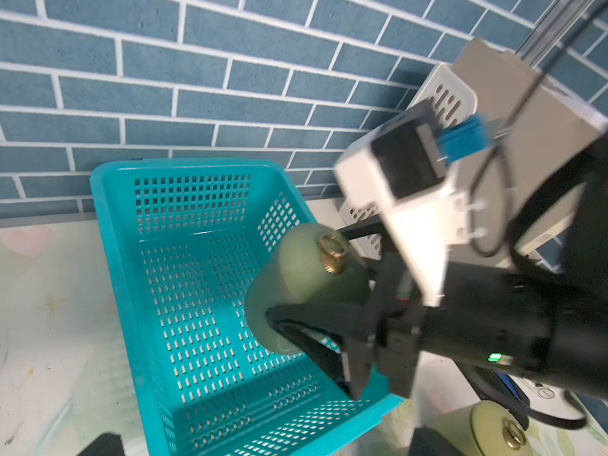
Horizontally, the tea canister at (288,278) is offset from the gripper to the right.
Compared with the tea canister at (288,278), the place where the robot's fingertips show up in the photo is lower.
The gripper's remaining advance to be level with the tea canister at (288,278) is 4.5 in.
